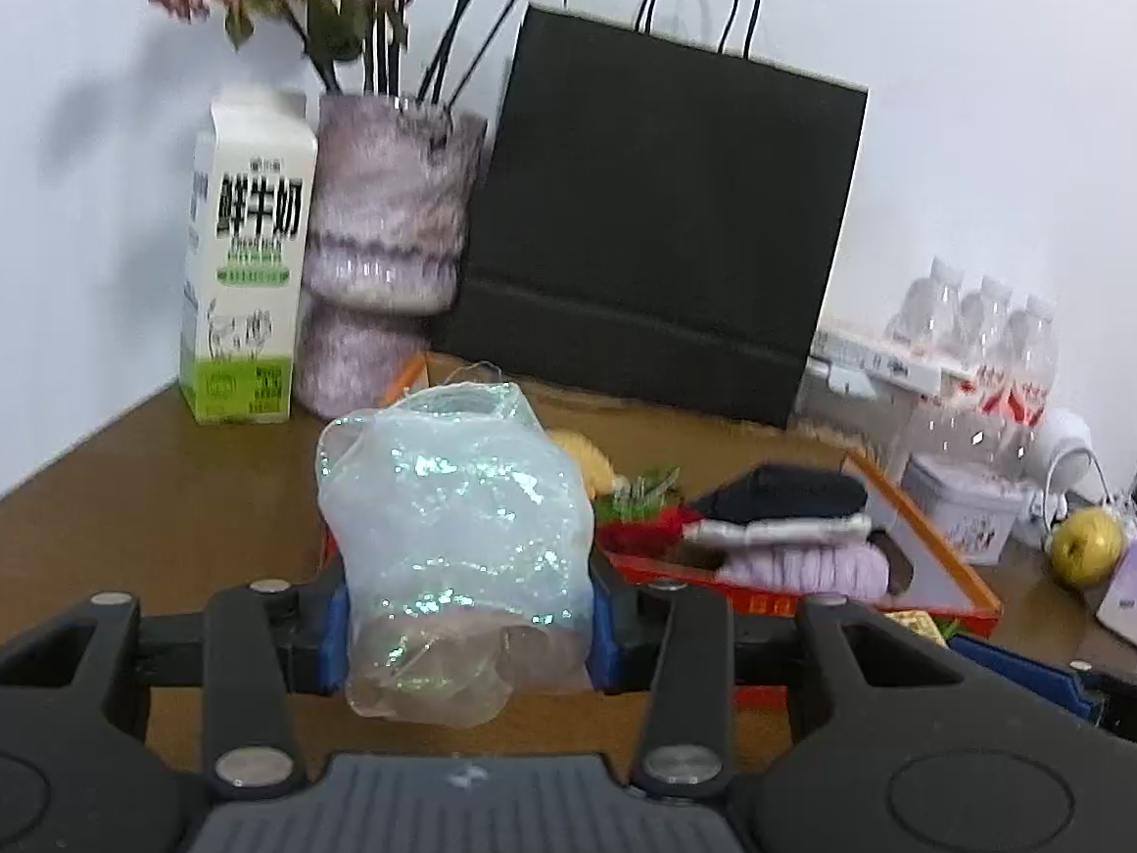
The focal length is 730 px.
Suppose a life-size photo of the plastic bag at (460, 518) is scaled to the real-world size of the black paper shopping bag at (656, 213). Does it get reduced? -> No.
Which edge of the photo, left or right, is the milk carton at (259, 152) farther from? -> Right.
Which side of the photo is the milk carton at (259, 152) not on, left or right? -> Right.
